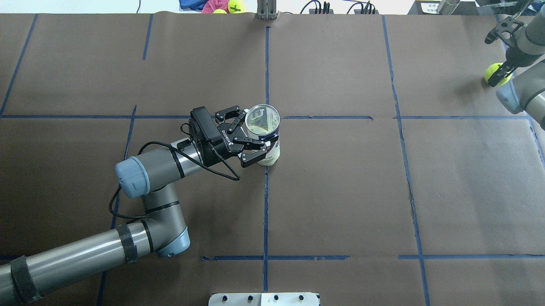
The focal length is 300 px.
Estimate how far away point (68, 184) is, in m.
0.818
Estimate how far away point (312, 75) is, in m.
0.951
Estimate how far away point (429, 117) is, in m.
0.899
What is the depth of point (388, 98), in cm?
92.9
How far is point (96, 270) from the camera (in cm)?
56.8
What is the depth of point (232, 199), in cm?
81.2
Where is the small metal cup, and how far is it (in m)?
(445, 7), 1.073 m
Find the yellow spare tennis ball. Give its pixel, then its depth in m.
(234, 6), 1.118 m
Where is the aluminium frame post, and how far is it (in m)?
(266, 9), 0.989 m
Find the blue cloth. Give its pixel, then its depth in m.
(194, 5), 1.175 m
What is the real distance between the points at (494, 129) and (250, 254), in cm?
80.4
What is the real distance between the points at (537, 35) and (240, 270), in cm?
90.5
